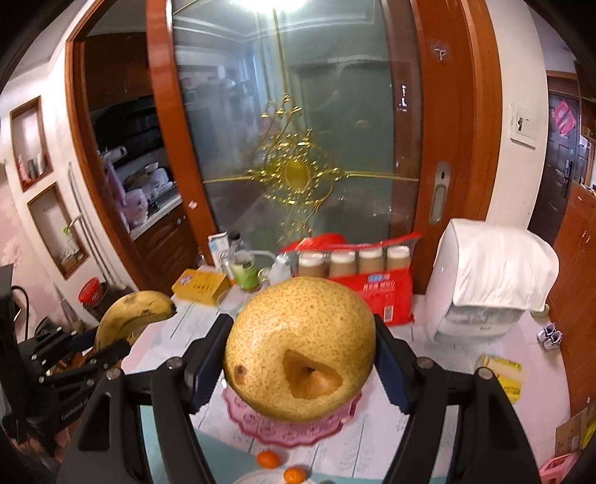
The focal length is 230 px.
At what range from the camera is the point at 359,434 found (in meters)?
0.334

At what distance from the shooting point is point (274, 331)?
0.269 ft

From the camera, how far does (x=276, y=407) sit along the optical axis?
76mm

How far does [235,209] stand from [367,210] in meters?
0.388

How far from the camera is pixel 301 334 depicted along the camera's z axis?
8.1 cm

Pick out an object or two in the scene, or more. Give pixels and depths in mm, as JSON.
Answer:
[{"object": "pink scalloped plate", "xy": [294, 428], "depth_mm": 340}, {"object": "large speckled yellow pear", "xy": [301, 350], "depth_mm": 80}]

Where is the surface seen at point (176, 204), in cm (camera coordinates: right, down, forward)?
(-91.6, -38.4, 149.5)

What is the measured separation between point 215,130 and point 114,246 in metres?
1.038

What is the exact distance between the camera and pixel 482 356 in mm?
379

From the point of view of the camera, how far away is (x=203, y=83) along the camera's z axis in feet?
1.419

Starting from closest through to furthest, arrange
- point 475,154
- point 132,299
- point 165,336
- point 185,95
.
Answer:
1. point 132,299
2. point 475,154
3. point 185,95
4. point 165,336

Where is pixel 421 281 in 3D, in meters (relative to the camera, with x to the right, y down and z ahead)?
(0.354, 0.072, 0.589)

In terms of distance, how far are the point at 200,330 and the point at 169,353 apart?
118 millimetres

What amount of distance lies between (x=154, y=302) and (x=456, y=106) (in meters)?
0.587

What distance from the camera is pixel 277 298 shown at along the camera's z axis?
0.091 metres

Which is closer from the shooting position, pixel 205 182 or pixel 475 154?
pixel 475 154

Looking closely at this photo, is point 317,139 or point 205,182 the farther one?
point 205,182

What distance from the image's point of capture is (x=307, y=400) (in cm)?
7.8
